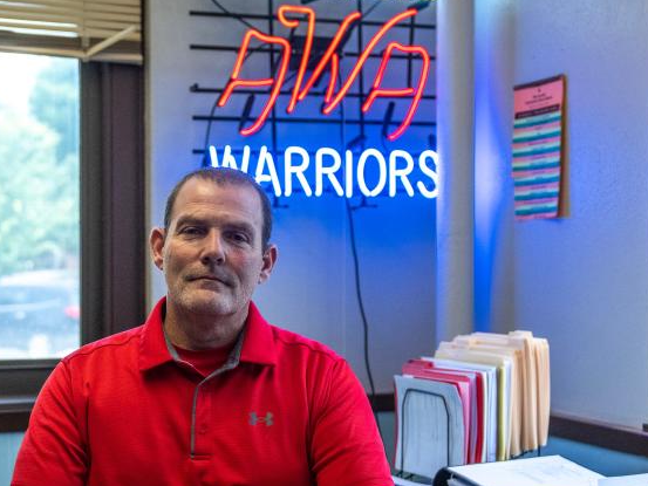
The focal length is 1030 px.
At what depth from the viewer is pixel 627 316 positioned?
303 centimetres

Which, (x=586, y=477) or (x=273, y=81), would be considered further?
(x=273, y=81)

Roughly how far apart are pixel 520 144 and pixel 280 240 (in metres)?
0.87

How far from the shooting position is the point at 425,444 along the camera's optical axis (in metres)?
2.74

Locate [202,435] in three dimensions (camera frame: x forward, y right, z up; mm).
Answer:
(1951, -233, -368)

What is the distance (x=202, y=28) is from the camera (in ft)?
11.4

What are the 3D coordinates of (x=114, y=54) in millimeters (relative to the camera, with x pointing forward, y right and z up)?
(3368, -682, 612)

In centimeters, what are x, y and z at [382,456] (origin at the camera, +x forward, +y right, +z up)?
(198, 11, -41)

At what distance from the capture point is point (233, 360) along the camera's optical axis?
6.71 ft

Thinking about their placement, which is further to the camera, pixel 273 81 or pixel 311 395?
pixel 273 81

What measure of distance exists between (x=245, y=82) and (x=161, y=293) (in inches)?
29.3

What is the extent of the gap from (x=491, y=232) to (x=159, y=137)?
3.87 ft

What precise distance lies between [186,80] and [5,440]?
1306 millimetres

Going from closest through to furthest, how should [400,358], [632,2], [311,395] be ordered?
1. [311,395]
2. [632,2]
3. [400,358]

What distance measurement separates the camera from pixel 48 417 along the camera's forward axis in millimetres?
1950

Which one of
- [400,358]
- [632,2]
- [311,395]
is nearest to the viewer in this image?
[311,395]

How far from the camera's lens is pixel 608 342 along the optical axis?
10.2ft

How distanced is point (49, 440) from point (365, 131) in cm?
200

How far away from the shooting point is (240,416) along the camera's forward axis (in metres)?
1.98

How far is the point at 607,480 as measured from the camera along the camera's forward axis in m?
2.23

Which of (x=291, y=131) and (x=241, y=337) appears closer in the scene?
(x=241, y=337)

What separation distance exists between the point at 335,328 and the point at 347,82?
0.85m

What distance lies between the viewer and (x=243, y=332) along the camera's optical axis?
2104mm
